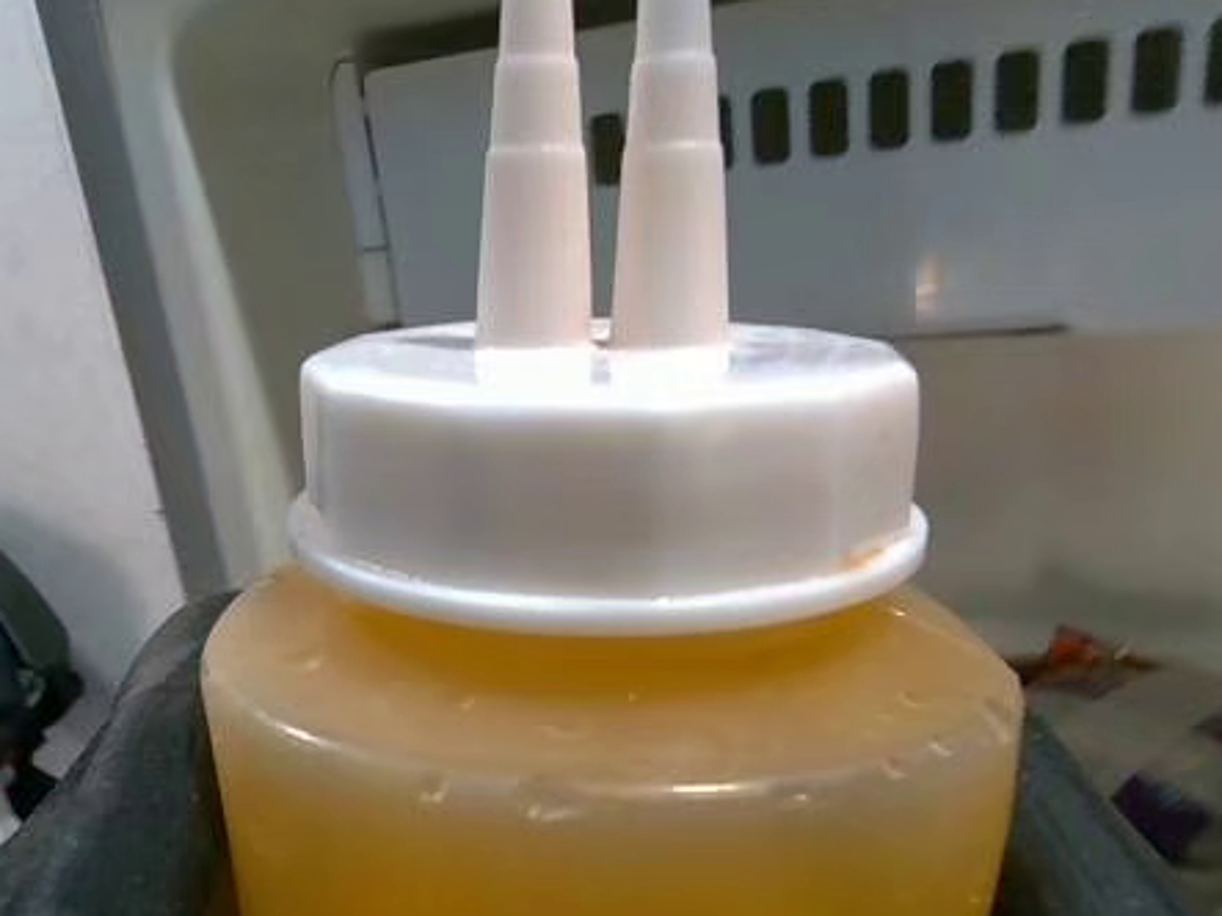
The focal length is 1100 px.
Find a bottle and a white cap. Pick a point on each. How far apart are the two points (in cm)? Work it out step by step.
Bottle: pixel (619, 779), depth ≈ 5.3 cm
White cap: pixel (519, 470), depth ≈ 5.5 cm
Difference across the image ≈ 1.6 cm
Depth difference = 5.5 − 5.3 = 0.2 cm
Distance = √(difference across the image² + depth difference²) = √(1.6² + 0.2²) = 1.6 cm
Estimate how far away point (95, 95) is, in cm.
29.2
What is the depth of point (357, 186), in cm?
35.4
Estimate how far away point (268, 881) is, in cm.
6.1
